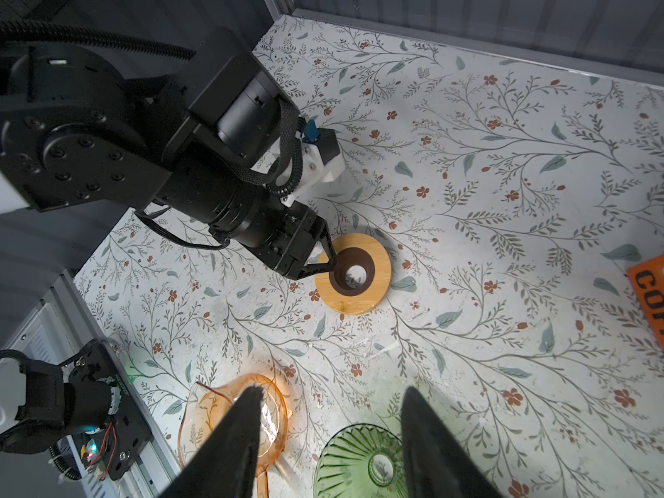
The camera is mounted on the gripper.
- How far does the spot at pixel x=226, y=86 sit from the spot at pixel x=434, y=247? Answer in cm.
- 28.6 centimeters.
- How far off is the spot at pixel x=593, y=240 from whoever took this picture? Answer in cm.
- 30.6 centimeters.
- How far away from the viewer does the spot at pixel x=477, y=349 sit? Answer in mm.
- 309 millimeters.
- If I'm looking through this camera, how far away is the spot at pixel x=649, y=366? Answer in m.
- 0.262 meters.
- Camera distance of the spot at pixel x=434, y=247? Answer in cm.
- 35.9 centimeters.
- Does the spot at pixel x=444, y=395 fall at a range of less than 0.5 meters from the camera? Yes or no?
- Yes.
